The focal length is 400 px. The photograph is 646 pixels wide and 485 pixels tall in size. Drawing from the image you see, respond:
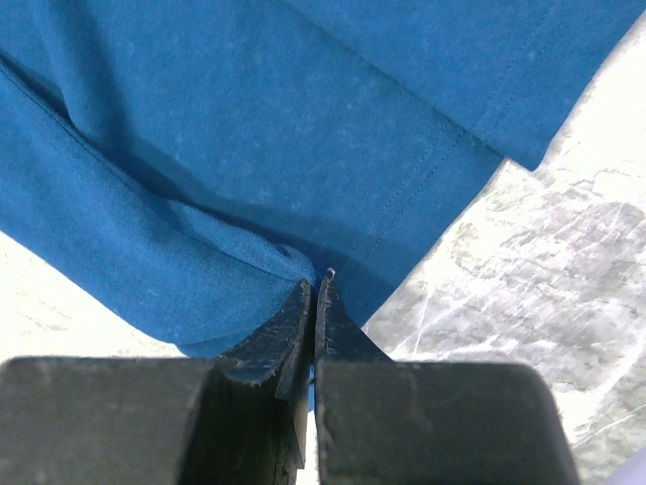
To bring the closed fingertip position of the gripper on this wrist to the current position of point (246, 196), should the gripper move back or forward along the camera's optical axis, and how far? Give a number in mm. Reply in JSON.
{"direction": "forward", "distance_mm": 23}

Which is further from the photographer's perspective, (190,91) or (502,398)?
(190,91)

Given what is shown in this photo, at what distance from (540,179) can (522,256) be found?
32mm

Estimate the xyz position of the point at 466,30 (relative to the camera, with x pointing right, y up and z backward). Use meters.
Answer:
(0.047, 0.072, -0.135)

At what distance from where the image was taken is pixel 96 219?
7.00 inches

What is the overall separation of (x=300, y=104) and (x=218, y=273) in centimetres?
7.9

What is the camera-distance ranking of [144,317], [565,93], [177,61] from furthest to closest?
1. [144,317]
2. [177,61]
3. [565,93]

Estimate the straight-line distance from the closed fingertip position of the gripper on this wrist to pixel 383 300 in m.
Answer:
0.04

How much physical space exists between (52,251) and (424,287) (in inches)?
6.95

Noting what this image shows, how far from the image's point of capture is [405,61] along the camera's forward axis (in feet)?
0.46

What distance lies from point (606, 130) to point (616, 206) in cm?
2.9

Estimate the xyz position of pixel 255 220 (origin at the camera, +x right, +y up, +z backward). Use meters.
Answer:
(-0.033, 0.009, -0.175)

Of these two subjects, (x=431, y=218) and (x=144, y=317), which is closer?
(x=431, y=218)

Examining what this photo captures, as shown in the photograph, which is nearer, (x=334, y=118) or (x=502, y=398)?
(x=502, y=398)

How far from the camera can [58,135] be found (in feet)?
0.57

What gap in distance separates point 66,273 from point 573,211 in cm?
22.8

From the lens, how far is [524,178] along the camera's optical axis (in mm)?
151

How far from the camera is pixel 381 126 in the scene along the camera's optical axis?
0.15 meters

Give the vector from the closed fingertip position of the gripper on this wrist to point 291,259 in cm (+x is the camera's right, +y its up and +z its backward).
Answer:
(-1.1, 1.1, -1.7)

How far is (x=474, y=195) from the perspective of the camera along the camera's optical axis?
0.506ft

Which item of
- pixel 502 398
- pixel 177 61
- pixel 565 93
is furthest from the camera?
pixel 177 61

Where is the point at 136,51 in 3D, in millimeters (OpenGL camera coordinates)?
(-80, 78, -162)

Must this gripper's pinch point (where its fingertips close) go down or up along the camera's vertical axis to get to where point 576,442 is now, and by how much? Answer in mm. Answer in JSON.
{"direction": "down", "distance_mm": 76}

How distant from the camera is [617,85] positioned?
0.446ft

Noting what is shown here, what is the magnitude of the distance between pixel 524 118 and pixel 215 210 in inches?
5.09

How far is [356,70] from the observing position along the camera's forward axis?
0.488ft

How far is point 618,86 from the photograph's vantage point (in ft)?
0.45
